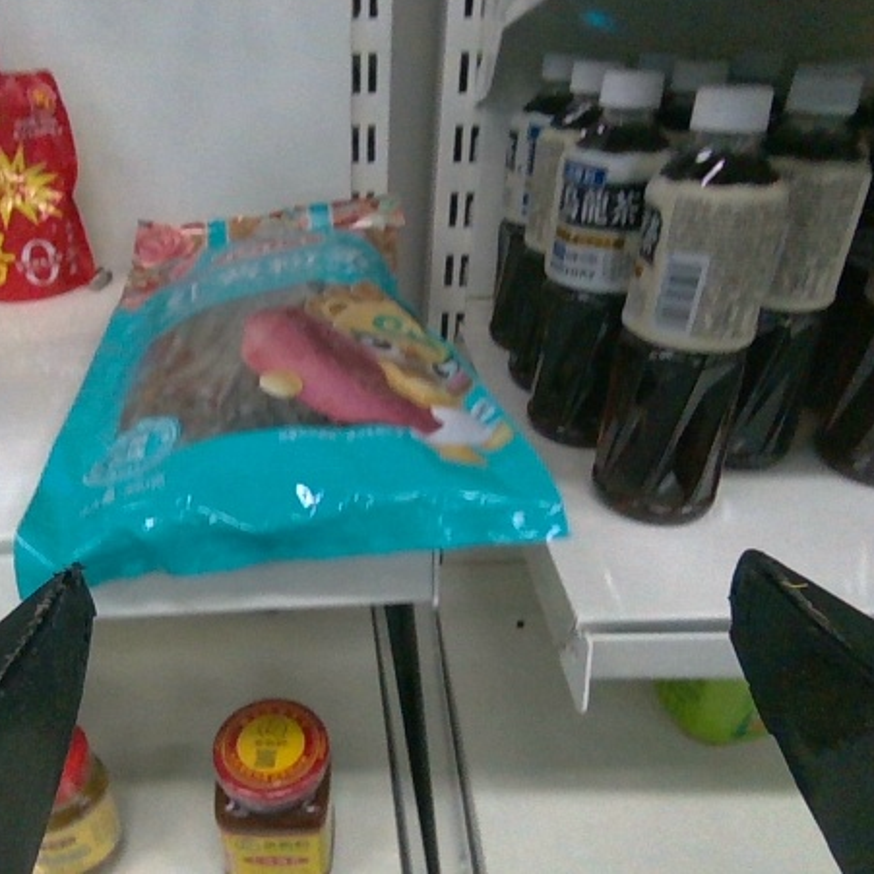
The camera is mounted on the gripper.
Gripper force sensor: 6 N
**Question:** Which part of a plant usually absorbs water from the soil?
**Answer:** The roots

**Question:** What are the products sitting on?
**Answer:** White store shelves

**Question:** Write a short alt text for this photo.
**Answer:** A robot gripper faces store shelves holding packaged food, jars and bottles of dark tea.

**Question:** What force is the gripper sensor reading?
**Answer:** 6 N

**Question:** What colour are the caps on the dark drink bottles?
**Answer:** White

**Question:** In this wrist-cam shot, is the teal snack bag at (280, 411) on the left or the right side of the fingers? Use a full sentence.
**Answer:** With respect to the fingers, the teal snack bag at (280, 411) is located on the left.

